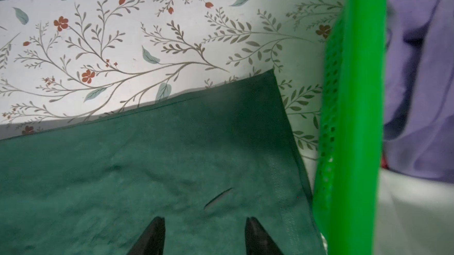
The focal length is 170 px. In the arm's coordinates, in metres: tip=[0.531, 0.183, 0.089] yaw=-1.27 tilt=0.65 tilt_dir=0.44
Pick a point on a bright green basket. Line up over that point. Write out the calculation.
Bright green basket: pixel (350, 139)
Where the gripper would land: (212, 198)
Offset right in the picture ~ 0.065 m
Offset up in the picture ~ 0.042 m
Picture right, in the arm's axes = (cos(yaw), sin(yaw)) = (cos(-1.27), sin(-1.27)) = (0.296, -0.955)
Picture up, in the arm's axes = (-sin(yaw), cos(yaw)) = (0.955, 0.296)
Move = offset right * picture right + offset up * picture up = 0.065 * (0.296, -0.955) + 0.042 * (0.955, 0.296) = (0.059, -0.050) m
Goal = tip + move = (0.531, 0.183) + (0.059, -0.050) = (0.590, 0.133) m
Distance to move = sqrt(0.059**2 + (-0.050)**2) = 0.077 m
Lined up already (within 0.02 m)? 0.077 >= 0.02, so no
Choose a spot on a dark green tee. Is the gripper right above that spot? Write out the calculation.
Dark green tee: pixel (69, 190)
Where the gripper would land: (212, 198)
Offset right in the picture ~ -0.150 m
Offset up in the picture ~ 0.005 m
Picture right, in the arm's axes = (cos(yaw), sin(yaw)) = (cos(-1.27), sin(-1.27)) = (0.296, -0.955)
Picture up, in the arm's axes = (-sin(yaw), cos(yaw)) = (0.955, 0.296)
Move = offset right * picture right + offset up * picture up = -0.150 * (0.296, -0.955) + 0.005 * (0.955, 0.296) = (-0.040, 0.145) m
Goal = tip + move = (0.531, 0.183) + (-0.040, 0.145) = (0.491, 0.328) m
Distance to move = sqrt((-0.040)**2 + 0.145**2) = 0.150 m
Lined up (within 0.02 m)? 0.150 >= 0.02, so no
